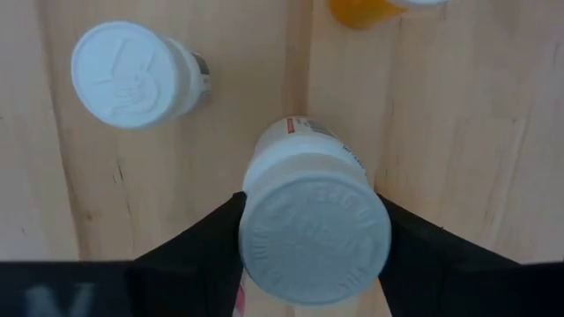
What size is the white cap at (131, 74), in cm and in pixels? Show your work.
Physical span ≈ 3.3 cm
Edge pixels: (71, 74), (178, 74)
Span in pixels = 178 - 71 = 107 px
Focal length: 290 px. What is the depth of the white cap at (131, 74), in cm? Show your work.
Distance from the camera = focal length * physical span / span in pixels = 290 * 3.3 / 107 = 8.9 cm
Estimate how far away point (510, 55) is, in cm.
16.9
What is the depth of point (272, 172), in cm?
8.9
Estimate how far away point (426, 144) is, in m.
0.179
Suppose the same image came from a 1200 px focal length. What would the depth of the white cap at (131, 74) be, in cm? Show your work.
Distance from the camera = focal length * physical span / span in pixels = 1200 * 3.3 / 107 = 37.0 cm
